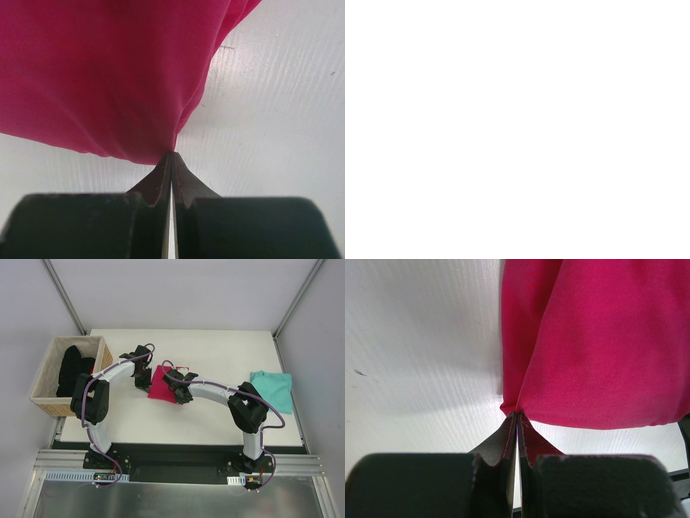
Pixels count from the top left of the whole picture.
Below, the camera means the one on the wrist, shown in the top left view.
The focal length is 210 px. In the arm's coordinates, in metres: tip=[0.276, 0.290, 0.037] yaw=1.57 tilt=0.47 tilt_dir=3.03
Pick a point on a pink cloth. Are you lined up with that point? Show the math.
Pink cloth: at (102, 75)
Spot straight below the gripper: (169, 142)
Error right in the picture ≈ -0.033 m
Error up in the picture ≈ 0.061 m
Picture right, in the arm's axes = (cos(yaw), sin(yaw)) = (cos(1.57), sin(1.57)) = (0.001, 1.000)
Picture up, in the arm's axes = (-sin(yaw), cos(yaw)) = (-1.000, 0.001)
Move = error right · picture right + error up · picture up = -0.033 · (0.001, 1.000) + 0.061 · (-1.000, 0.001) = (-0.061, -0.033) m
Goal = tip + move = (0.276, 0.290) + (-0.061, -0.033) = (0.215, 0.257) m
Length of the move = √((-0.061)² + (-0.033)²) = 0.069 m
Lined up (within 0.02 m)? 0.069 ≥ 0.02, so no
